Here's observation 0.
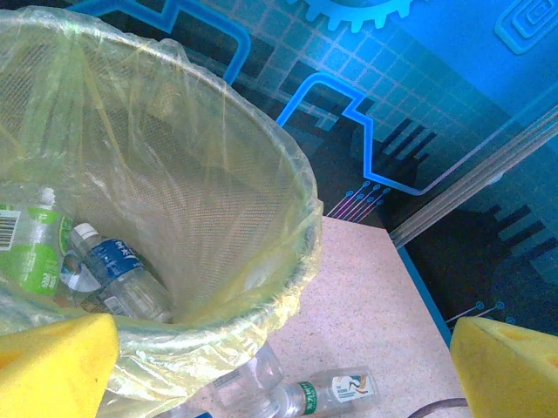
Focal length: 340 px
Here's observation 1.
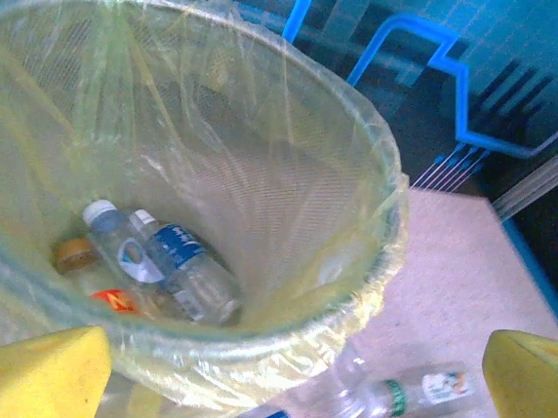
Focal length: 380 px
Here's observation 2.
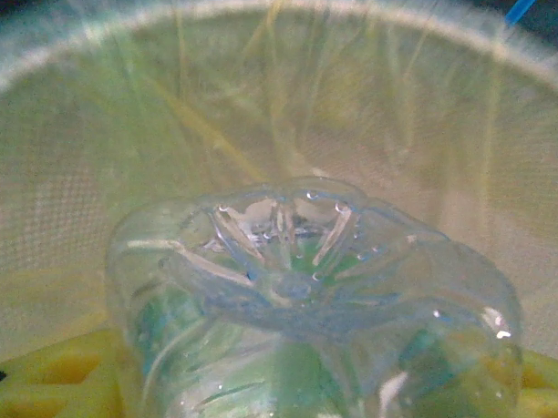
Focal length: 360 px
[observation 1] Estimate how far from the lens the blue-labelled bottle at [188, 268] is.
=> Approx. 16 inches
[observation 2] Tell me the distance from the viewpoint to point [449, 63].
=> Approx. 5 inches
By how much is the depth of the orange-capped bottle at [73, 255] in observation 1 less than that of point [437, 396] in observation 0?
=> 10 inches
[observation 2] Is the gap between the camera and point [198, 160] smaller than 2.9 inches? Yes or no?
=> No
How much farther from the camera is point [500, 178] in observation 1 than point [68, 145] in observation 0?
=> 19 inches
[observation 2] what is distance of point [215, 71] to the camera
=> Approx. 5 inches
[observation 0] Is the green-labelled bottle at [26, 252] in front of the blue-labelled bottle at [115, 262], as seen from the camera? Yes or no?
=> Yes
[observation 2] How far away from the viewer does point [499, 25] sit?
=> Approx. 5 inches
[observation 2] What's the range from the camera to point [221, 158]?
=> Approx. 7 inches
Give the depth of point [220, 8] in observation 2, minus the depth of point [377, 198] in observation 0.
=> -28 inches
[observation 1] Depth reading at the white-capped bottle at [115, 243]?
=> Approx. 16 inches
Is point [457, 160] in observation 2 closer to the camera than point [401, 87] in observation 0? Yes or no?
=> Yes
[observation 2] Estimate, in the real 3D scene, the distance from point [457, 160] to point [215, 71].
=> Approx. 5 inches
